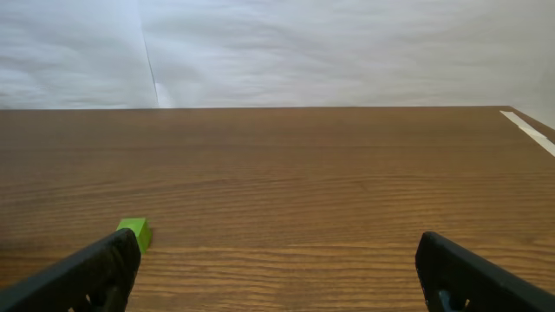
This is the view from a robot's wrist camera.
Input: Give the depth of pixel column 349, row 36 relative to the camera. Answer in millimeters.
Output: 552 millimeters
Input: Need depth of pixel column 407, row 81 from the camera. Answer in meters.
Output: 0.608 meters
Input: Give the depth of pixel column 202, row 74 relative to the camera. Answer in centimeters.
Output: 58.6 centimeters
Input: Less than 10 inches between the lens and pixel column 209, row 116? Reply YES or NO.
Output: NO
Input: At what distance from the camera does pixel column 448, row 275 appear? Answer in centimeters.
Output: 8.1 centimeters
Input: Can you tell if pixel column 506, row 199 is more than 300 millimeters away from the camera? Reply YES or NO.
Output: YES
